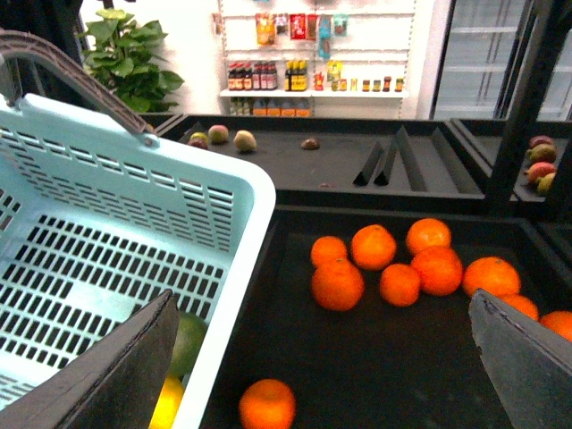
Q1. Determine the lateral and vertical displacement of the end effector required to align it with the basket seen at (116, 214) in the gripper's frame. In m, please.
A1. Left by 0.227 meters, down by 0.154 meters

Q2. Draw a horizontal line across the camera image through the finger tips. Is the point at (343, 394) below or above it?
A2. Below

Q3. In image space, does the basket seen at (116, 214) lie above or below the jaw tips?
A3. Above

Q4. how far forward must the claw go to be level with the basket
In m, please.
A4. 0.320 meters

